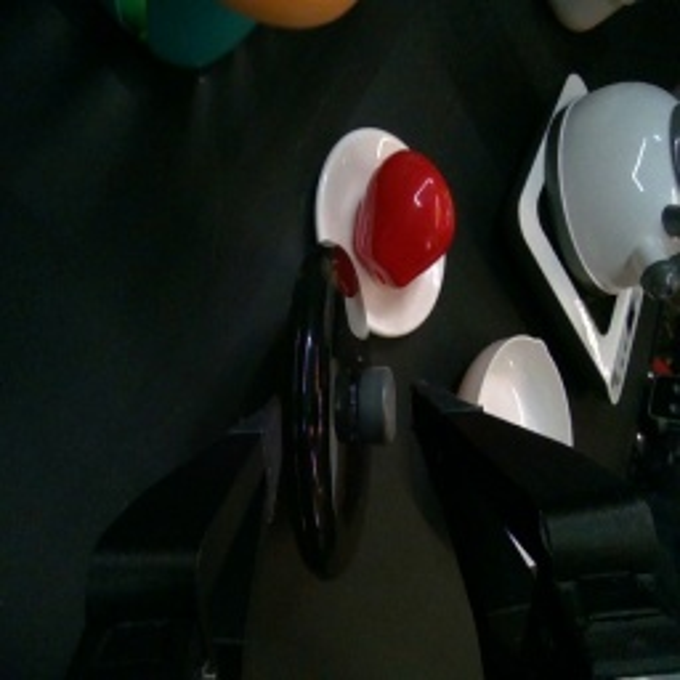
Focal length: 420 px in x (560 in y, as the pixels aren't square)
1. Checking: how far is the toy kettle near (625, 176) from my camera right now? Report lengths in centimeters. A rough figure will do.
28 cm
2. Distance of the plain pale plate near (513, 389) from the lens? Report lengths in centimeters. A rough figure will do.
31 cm
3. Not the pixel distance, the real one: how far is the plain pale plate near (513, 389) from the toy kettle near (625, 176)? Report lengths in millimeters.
132 mm
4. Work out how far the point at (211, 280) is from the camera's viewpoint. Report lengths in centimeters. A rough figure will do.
21 cm
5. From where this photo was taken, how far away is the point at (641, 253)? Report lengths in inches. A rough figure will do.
11 in
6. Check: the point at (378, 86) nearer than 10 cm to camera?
no
